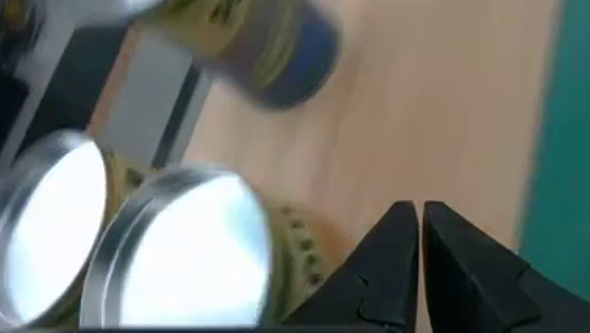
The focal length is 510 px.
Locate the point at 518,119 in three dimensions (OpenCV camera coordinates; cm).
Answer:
(9.5, -2.0, 20.3)

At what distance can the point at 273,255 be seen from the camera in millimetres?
133

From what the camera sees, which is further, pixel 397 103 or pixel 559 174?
pixel 559 174

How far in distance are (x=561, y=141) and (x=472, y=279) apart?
309mm

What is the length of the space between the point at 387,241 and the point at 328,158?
16.9 centimetres

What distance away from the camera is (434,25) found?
0.241m

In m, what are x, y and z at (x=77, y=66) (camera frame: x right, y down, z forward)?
(-0.941, -0.444, 2.359)

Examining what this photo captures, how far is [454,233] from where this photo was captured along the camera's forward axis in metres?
0.085

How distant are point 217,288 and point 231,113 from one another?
0.566ft

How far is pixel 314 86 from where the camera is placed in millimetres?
266

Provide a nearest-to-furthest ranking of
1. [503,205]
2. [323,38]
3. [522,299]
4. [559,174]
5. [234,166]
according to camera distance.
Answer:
[522,299] → [503,205] → [323,38] → [234,166] → [559,174]

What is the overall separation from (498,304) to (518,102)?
167mm

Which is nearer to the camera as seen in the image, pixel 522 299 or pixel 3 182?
pixel 522 299

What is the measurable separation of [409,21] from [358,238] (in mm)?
113

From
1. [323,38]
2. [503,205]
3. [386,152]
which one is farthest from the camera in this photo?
[323,38]

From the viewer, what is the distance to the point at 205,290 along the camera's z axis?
0.141 metres

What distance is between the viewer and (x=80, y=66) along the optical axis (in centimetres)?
234.5

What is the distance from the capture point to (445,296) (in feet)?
0.261

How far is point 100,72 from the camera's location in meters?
2.245

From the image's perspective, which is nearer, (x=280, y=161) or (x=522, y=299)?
(x=522, y=299)

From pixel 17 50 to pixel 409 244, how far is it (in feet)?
9.922

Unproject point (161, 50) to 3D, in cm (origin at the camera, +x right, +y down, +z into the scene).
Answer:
(-51.9, -46.2, 208.1)

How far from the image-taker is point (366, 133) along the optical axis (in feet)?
0.798
